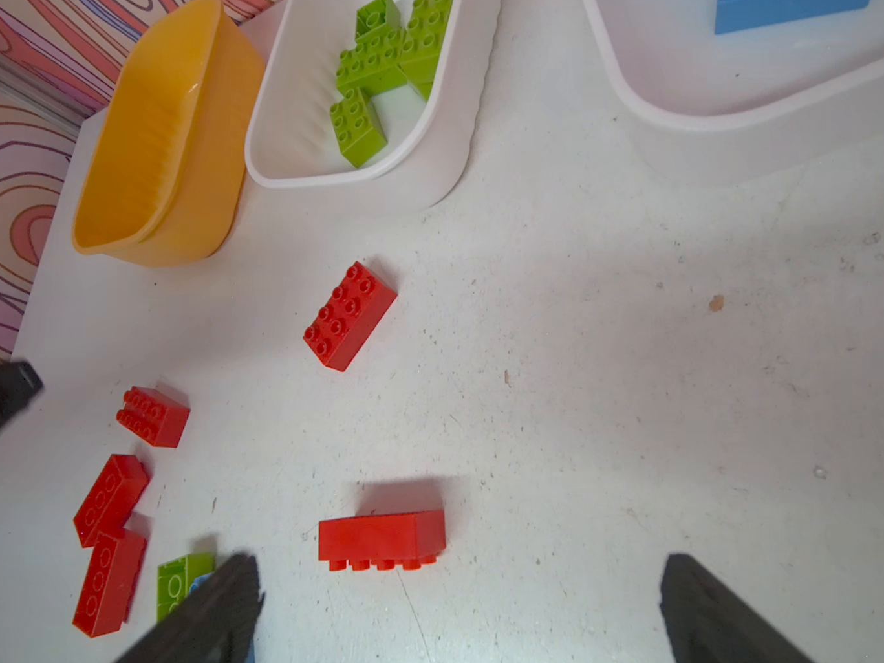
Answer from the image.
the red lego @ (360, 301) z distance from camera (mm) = 286
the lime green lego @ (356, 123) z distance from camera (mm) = 326
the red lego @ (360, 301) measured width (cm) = 3.5
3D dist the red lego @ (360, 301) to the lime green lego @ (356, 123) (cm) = 13.4
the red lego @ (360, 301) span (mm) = 62
